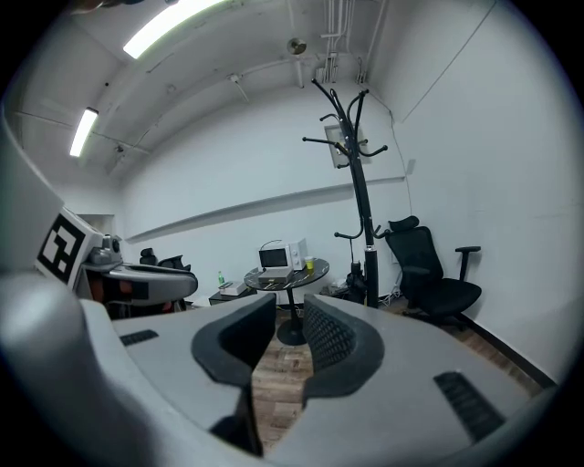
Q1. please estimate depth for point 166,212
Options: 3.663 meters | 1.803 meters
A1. 1.803 meters

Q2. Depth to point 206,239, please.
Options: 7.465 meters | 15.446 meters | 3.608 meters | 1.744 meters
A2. 1.744 meters

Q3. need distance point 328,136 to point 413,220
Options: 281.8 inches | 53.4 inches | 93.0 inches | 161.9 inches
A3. 53.4 inches

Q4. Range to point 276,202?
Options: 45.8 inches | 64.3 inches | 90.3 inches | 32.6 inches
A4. 64.3 inches

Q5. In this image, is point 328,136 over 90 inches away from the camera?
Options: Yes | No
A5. No

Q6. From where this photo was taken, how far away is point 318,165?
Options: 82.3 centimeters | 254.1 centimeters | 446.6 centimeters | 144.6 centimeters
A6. 144.6 centimeters

